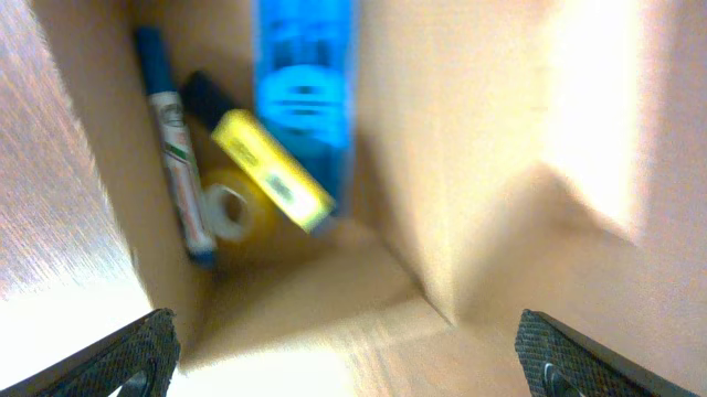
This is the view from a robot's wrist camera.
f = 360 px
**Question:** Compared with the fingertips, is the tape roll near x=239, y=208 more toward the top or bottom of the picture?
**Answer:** top

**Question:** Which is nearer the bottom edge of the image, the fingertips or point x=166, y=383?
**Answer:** point x=166, y=383

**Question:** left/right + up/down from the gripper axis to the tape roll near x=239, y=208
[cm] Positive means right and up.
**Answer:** [-7.2, -3.1]

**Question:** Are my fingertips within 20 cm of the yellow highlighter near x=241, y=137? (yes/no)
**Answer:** yes

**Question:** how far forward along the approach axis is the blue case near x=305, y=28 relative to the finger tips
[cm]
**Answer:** 16.7

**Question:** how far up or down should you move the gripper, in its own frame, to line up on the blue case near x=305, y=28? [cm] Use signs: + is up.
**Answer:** 7.5

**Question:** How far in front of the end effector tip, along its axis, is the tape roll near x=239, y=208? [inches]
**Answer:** 5.3

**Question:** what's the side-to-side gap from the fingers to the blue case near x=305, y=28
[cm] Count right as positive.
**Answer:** -2.8

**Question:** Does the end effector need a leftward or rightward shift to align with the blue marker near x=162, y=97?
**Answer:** left

